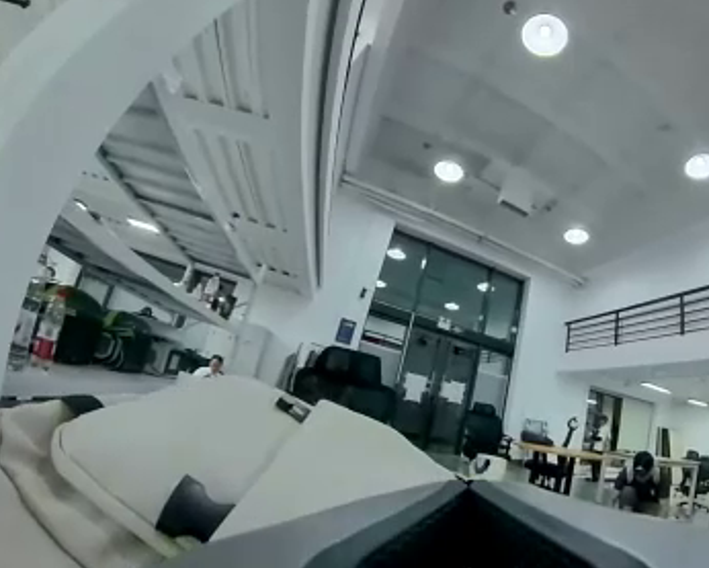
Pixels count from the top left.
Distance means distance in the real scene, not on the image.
The vector from the spot at pixel 212,228 to the spot at pixel 423,316 has a length of 511 cm.
The spot at pixel 697,386 and the spot at pixel 390,191 are 774 cm apart.
The camera sees the spot at pixel 359,240 at a depth of 639 cm.
